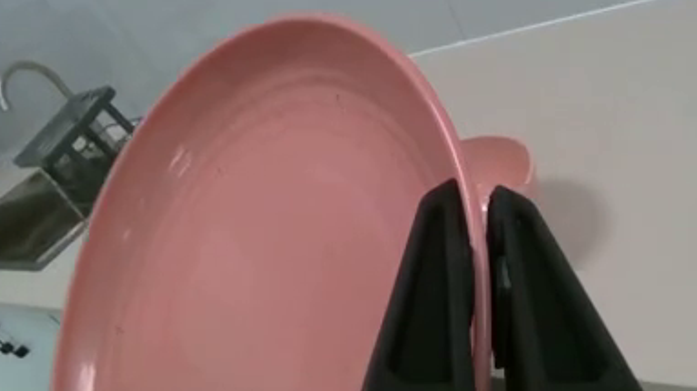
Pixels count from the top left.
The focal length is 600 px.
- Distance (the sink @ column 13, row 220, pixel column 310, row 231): 138.1 centimeters
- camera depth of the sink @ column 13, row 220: 136.4 centimeters
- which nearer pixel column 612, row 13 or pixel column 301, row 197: Pixel column 301, row 197
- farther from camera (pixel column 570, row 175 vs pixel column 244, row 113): Pixel column 570, row 175
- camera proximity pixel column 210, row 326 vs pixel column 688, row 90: Pixel column 210, row 326
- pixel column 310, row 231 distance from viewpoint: 16.9 centimeters
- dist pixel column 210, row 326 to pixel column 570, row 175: 42.2 centimeters
